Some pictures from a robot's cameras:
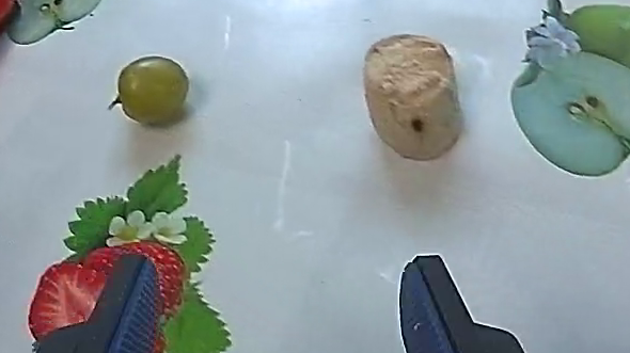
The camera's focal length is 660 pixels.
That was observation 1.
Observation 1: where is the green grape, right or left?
Left
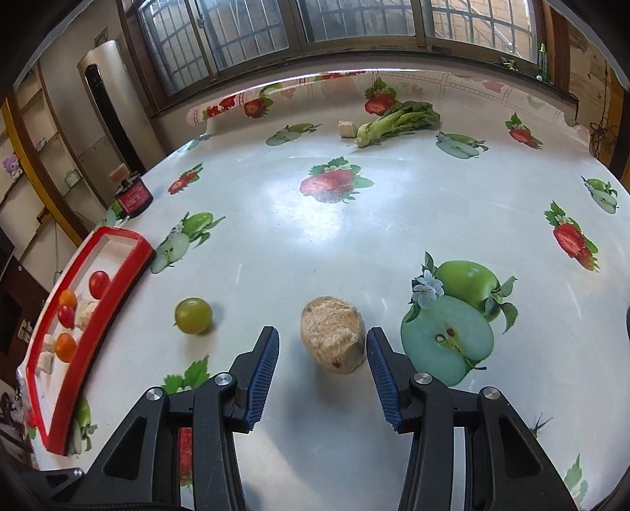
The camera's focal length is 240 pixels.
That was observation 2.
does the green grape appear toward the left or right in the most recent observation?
Left
